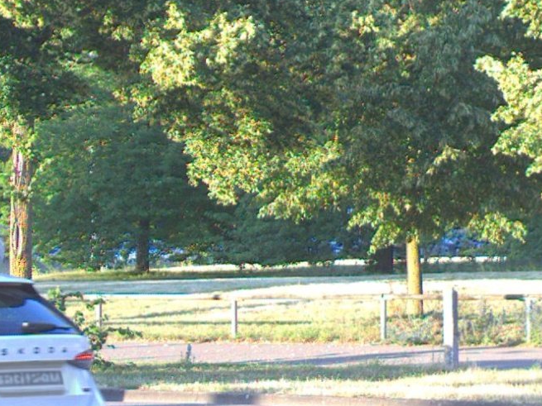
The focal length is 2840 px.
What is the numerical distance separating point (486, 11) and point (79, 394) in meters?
23.8

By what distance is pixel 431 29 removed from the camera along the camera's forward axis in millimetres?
39032

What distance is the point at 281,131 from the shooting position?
3328 centimetres

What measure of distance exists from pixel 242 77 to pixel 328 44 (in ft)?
4.47

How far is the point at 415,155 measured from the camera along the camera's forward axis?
126 feet

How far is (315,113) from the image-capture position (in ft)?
110

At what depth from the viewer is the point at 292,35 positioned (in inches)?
1276

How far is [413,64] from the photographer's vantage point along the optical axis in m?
38.7

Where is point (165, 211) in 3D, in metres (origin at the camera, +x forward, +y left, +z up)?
(78.01, 2.92, -0.23)

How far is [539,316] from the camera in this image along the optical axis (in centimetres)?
4076

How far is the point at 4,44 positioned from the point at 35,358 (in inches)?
748

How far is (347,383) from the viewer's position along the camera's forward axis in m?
30.1

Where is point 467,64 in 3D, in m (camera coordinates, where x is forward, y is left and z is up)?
(37.61, -2.61, 1.82)

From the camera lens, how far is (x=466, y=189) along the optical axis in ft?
133

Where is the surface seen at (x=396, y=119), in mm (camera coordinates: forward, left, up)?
(39221, -1733, 1149)
